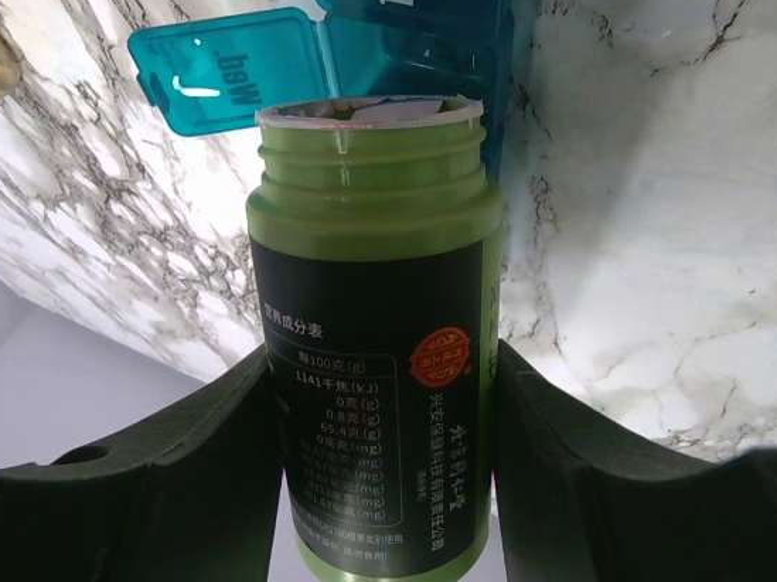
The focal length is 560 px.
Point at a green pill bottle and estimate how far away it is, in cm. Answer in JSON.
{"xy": [375, 208], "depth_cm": 9.1}
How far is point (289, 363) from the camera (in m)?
0.11
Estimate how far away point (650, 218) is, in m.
0.15
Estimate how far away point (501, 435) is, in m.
0.10
